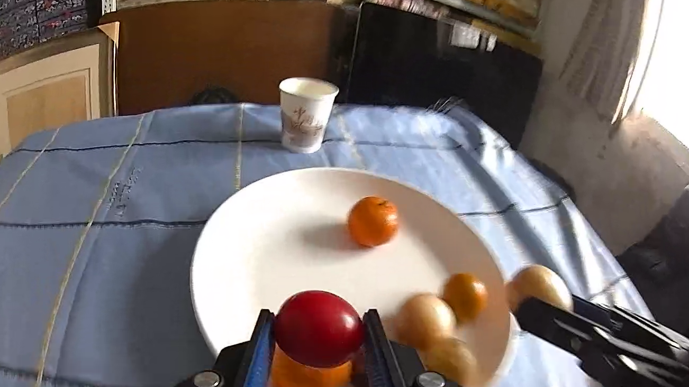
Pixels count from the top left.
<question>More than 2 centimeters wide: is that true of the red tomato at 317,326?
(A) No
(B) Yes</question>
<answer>B</answer>
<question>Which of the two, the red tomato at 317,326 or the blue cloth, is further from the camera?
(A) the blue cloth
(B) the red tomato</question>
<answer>A</answer>
